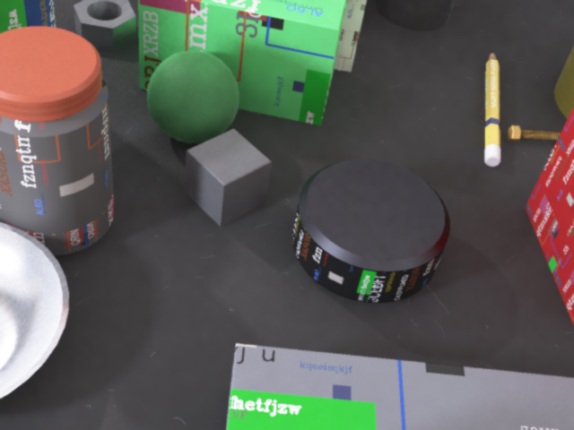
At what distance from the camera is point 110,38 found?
0.557m

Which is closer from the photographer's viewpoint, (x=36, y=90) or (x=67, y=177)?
(x=36, y=90)

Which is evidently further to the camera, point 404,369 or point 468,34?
point 468,34

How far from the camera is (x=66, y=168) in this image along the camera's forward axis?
388 millimetres

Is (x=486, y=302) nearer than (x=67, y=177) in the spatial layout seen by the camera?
No

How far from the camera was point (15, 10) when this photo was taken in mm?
431

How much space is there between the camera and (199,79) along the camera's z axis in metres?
0.471

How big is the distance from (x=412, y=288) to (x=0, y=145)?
0.728 feet

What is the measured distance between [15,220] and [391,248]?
0.638 feet

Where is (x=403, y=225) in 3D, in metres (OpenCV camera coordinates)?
(0.063, 0.006, 0.434)

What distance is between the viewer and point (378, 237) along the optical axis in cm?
42.6

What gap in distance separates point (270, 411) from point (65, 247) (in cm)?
15.3

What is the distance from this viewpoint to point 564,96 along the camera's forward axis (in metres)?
0.576

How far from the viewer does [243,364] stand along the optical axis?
358 millimetres

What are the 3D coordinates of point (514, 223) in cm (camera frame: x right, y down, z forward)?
(14.0, 0.5, 49.6)

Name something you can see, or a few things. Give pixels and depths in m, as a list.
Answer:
- ball (193,97): 0.470 m
- bolt (530,134): 0.549 m

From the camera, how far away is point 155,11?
0.496 metres

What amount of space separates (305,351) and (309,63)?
20.8 cm
